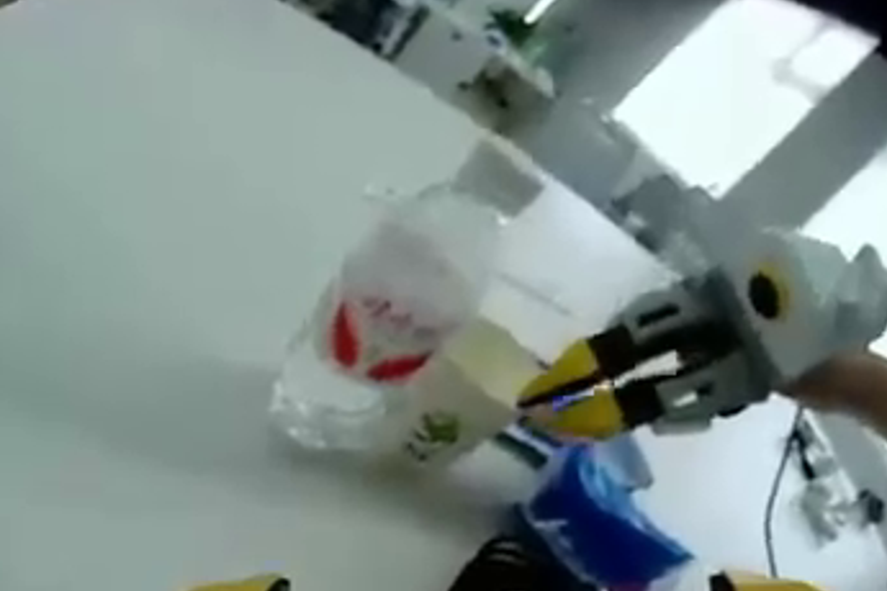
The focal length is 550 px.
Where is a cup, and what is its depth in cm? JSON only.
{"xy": [456, 404], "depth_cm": 27.4}
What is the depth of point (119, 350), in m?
0.22
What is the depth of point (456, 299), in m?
0.22
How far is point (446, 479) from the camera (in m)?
0.33
